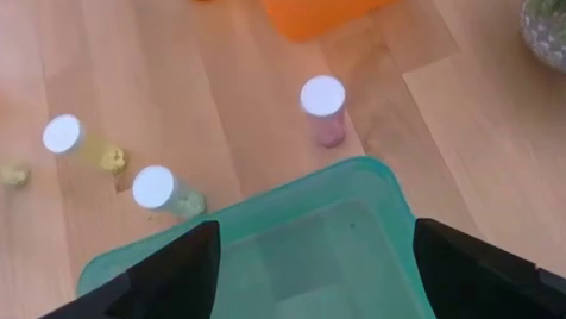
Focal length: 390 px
Q: How much jaw opening does the narrow bottle at 163,194 require?
A) 4 cm
B) 7 cm
C) 1 cm
D) 2 cm
A: D
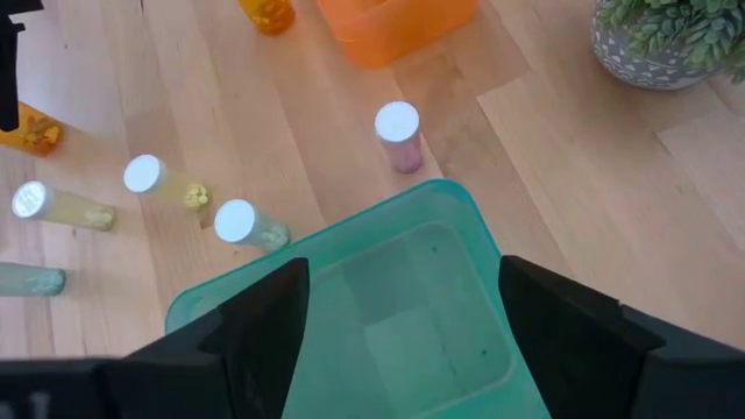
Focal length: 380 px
Q: How much jaw opening does the white-topped bottle at 245,227 require (cm)? Round it.
A: 2 cm
